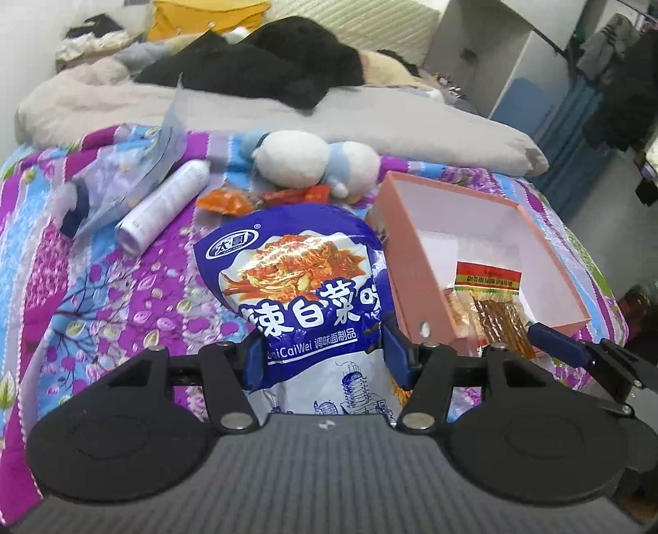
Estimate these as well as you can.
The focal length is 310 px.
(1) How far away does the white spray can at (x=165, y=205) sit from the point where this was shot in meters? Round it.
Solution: 0.41
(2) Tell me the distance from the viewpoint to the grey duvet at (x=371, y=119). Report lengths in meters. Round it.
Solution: 0.78
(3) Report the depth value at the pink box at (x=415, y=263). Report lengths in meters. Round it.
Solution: 0.39
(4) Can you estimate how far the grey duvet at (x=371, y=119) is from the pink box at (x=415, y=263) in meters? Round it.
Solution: 0.55
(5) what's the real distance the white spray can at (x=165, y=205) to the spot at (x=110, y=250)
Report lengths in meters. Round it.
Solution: 0.11
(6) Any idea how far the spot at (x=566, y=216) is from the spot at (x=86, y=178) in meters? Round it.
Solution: 2.88
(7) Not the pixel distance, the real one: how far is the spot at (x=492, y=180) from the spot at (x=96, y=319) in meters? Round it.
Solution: 1.03
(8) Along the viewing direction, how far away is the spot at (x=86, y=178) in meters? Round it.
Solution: 0.37
